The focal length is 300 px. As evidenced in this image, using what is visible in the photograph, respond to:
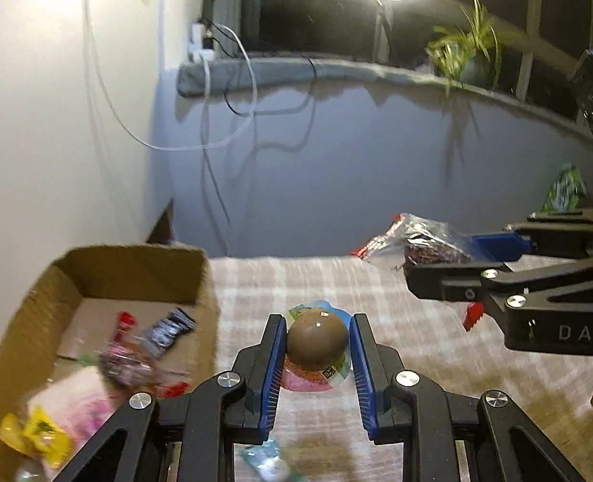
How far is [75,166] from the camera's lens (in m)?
0.311

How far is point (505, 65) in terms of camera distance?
3.721ft

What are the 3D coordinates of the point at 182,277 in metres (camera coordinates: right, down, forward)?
(-0.101, 0.032, 0.248)

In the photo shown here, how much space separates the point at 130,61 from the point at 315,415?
588 millimetres

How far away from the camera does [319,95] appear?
0.590 m

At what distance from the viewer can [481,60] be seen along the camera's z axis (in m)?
0.524

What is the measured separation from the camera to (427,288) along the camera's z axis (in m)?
0.141

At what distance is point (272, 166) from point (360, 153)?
211 millimetres

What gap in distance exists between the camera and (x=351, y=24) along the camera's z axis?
3.562 feet

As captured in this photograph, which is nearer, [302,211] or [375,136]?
[375,136]

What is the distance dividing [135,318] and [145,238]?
363 mm

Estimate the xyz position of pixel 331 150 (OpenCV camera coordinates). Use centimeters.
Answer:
(7.9, -21.2, 66.5)

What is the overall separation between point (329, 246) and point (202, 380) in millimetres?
675

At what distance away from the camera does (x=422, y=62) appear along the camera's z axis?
113.0 cm

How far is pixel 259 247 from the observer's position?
0.821m

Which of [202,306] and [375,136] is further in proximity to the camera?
[375,136]

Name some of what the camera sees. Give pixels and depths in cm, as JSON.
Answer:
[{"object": "grey padded sill", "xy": [323, 70], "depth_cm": 55.2}, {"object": "potted plant", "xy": [465, 44], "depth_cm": 51.7}]

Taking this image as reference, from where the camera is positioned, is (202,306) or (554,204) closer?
(202,306)
